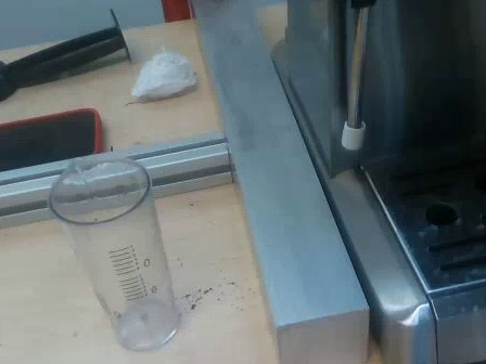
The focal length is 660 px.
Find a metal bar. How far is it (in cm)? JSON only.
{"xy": [282, 208], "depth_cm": 40.2}
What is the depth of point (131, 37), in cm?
68.7
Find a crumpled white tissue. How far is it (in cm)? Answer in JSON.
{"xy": [163, 75], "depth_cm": 59.0}
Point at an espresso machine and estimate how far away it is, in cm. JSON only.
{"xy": [467, 154], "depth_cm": 41.6}
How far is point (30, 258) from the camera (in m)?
0.470
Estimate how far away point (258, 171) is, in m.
0.429
